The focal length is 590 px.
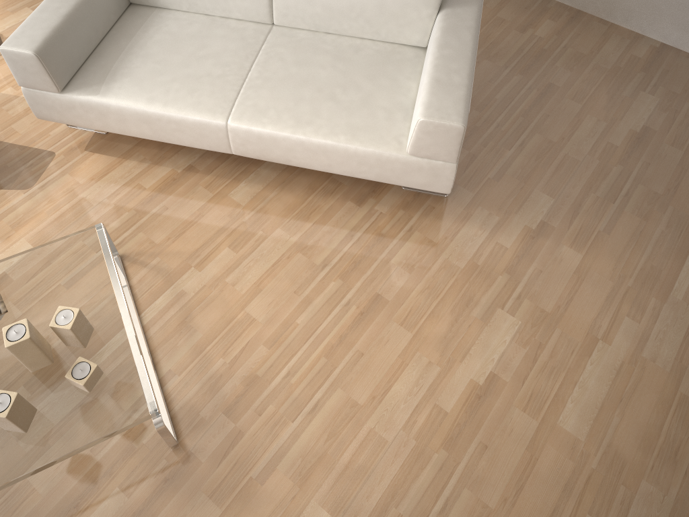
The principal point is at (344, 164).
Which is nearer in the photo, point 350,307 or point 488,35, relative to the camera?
point 350,307

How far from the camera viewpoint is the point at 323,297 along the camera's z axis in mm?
2197

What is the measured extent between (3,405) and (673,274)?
2297 millimetres

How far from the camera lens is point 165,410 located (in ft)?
6.29

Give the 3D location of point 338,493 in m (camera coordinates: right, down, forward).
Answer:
(-0.02, 0.99, 1.78)

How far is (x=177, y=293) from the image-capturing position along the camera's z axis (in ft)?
7.22

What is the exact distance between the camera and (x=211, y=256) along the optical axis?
2.31 meters

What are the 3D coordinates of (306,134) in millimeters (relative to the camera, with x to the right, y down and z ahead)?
(-143, -112, 2216)

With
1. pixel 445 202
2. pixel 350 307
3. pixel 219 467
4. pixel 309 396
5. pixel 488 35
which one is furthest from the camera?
pixel 488 35

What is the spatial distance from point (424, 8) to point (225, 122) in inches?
36.6

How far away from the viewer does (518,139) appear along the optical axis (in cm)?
273

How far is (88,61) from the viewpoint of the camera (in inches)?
96.6

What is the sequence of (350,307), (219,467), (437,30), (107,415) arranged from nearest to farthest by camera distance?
(107,415), (219,467), (350,307), (437,30)

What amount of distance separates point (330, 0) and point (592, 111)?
1385 mm

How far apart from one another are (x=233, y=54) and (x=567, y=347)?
5.63 feet

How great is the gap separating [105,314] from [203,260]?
1.58 feet

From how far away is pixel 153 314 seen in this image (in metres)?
2.14

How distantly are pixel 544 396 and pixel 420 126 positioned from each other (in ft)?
3.27

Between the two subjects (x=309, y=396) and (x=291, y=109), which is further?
(x=291, y=109)

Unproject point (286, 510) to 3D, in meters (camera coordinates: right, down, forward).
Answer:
(-0.17, 1.03, 1.75)

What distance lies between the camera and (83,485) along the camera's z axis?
1.78 metres

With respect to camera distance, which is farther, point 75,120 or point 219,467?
point 75,120

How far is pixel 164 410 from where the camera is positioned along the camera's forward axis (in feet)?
6.29
